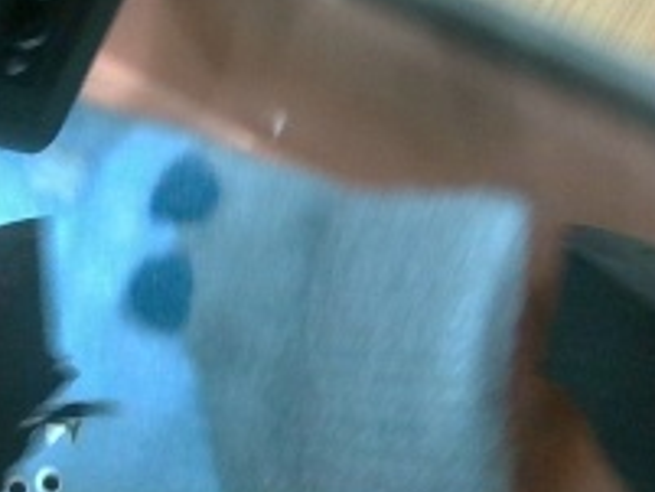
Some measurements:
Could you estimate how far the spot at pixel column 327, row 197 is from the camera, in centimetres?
12.9 centimetres
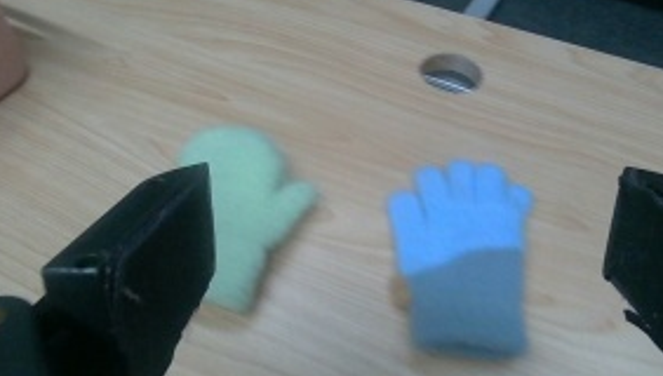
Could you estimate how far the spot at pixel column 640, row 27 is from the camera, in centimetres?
148.4 centimetres
